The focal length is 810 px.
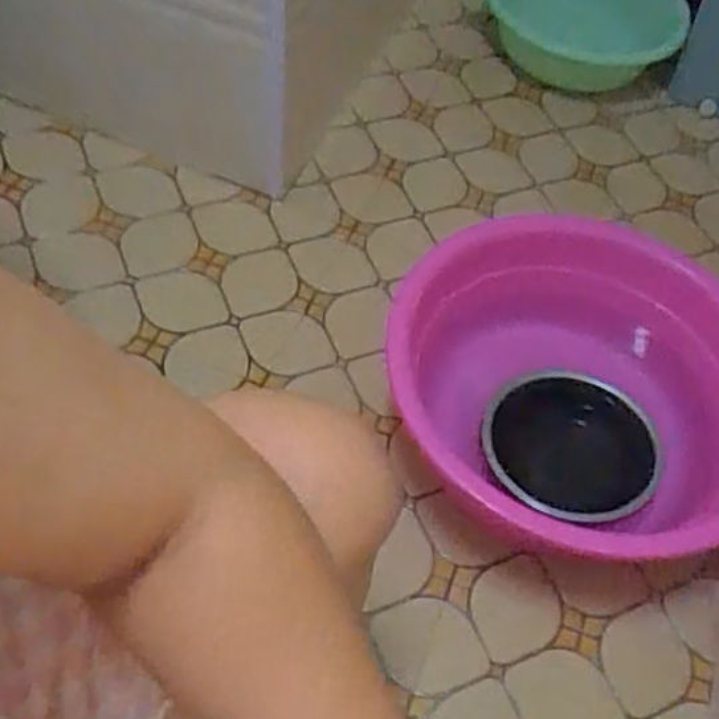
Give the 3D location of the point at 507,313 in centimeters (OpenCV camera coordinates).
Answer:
(19.2, -6.0, 102.6)

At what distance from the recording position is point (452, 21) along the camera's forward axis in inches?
58.20

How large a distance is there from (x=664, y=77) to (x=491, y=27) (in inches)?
12.74

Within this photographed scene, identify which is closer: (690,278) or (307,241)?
(690,278)

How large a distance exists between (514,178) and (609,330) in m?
0.36

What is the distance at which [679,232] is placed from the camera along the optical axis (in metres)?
1.21

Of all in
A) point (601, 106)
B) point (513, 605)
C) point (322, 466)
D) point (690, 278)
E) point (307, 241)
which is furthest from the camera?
point (601, 106)

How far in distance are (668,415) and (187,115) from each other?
0.79 m

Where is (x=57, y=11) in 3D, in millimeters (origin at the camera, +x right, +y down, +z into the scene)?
(-413, -482, 1173)

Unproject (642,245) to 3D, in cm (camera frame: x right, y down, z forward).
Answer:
(35.7, -14.3, 99.4)

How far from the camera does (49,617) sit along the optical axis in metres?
0.42

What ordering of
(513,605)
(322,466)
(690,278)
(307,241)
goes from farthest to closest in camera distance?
(307,241) > (690,278) > (513,605) > (322,466)

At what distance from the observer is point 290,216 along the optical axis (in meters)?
1.19

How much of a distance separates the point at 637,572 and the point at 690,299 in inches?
14.17

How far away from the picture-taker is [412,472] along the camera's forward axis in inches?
37.79

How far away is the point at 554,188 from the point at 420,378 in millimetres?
427

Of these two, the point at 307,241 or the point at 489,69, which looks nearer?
the point at 307,241

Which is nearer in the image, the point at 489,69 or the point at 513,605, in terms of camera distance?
the point at 513,605

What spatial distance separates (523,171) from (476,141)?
0.10 meters

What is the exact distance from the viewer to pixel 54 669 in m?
0.42

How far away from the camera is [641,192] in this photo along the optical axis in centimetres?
123.7

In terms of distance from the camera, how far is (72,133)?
1.21m

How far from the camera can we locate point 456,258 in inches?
38.62
